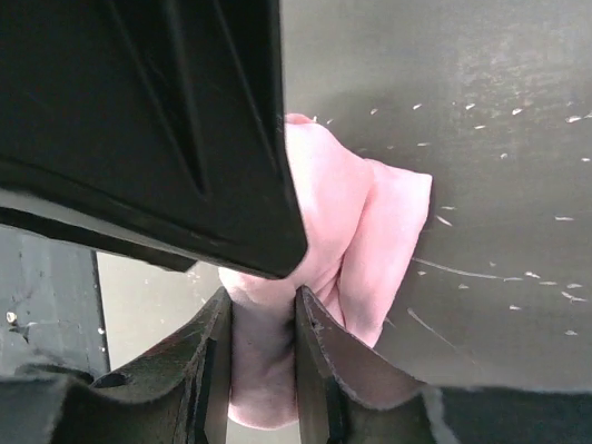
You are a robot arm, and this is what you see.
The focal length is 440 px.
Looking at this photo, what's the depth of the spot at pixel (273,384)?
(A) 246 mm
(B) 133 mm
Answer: (B)
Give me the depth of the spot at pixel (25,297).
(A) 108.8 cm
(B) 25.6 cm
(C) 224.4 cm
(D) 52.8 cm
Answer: (B)
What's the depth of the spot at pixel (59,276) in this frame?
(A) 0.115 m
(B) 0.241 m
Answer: (B)
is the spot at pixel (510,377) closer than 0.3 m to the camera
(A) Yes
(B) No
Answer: (A)
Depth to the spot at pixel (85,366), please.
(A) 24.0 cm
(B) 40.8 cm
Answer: (A)
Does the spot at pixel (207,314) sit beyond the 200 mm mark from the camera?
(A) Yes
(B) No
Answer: (B)
